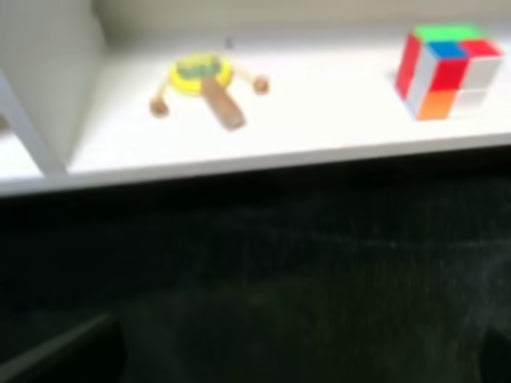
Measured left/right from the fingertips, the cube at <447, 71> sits 96 millimetres to the right.
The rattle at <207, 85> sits 244 millimetres from the gripper's fingertips.
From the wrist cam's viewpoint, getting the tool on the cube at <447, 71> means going up.
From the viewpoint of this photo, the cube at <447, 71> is 257 millimetres away.
